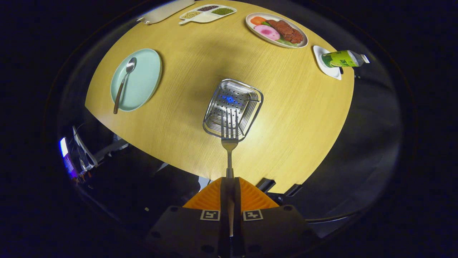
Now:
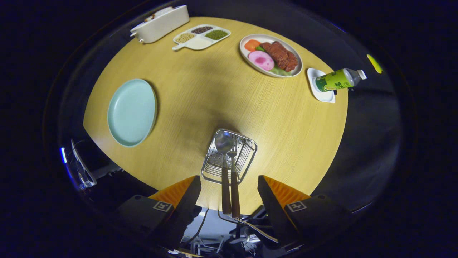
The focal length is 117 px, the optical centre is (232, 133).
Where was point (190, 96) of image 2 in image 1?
[195, 59]
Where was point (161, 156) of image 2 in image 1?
[162, 117]
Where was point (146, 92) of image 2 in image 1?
[152, 57]
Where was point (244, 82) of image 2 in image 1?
[249, 47]
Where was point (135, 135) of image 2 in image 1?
[137, 98]
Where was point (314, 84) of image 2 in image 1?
[320, 59]
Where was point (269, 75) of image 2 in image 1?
[275, 44]
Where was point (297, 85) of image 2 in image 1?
[303, 57]
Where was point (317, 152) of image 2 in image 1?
[322, 124]
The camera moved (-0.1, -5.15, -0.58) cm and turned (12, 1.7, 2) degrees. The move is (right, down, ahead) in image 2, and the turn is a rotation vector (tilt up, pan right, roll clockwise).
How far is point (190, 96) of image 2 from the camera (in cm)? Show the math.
Match in image 1: (195, 59)
Lens distortion: too large to triangulate
Depth by eye ~ 26.2 cm
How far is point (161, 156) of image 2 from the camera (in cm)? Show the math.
Match in image 1: (162, 117)
Lens distortion: too large to triangulate
Depth by eye ~ 25.8 cm
